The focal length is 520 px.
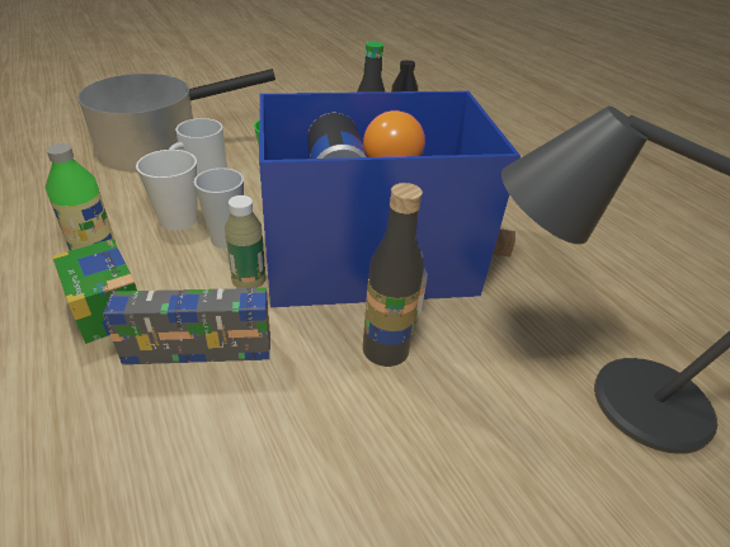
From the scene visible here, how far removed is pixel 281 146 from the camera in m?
0.767

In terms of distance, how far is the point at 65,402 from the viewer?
566 mm

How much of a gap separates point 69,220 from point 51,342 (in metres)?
0.175

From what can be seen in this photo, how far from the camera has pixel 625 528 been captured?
0.506 metres

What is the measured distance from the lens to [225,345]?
2.001 feet

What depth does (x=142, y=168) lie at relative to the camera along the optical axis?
79.5 cm

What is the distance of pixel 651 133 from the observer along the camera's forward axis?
1.378 feet

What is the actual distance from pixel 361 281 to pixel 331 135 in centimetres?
19.4

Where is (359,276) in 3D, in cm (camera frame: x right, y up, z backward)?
(-0.8, -0.4, -69.4)

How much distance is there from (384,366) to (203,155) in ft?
1.660

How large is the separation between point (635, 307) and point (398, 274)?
0.407 metres

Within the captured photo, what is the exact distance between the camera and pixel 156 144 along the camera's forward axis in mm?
945

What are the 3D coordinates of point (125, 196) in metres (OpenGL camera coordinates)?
(-0.426, 0.137, -0.899)

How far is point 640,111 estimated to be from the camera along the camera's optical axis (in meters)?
1.329

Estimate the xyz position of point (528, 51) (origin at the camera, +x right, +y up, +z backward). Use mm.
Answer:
(506, 693, -1663)

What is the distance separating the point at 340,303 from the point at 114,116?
54.2cm

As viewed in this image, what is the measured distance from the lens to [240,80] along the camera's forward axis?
3.276ft

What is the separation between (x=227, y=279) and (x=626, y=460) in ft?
1.789
